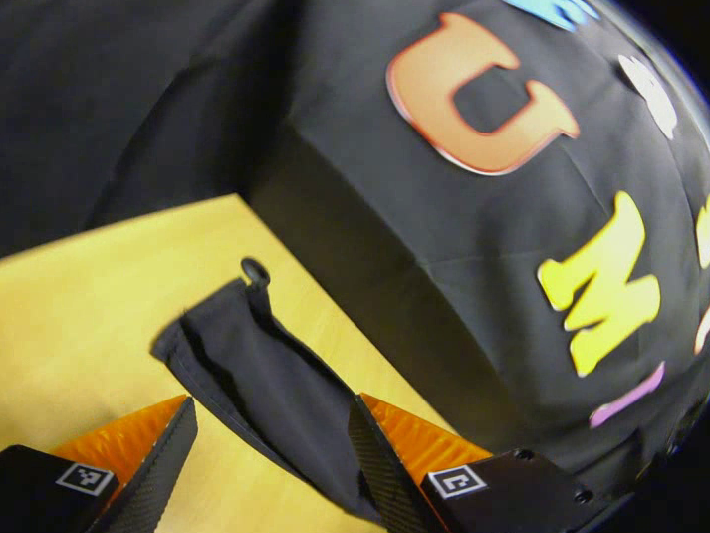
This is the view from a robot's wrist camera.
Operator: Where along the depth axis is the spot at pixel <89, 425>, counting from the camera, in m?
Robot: 0.132 m
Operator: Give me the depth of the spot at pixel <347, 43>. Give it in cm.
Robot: 37.8 cm
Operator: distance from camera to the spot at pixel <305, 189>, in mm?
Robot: 480 mm
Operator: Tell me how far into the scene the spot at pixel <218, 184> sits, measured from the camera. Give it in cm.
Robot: 51.2 cm
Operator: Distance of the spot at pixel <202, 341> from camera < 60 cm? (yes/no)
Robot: yes
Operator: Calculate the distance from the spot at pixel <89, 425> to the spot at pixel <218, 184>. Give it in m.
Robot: 0.485 m
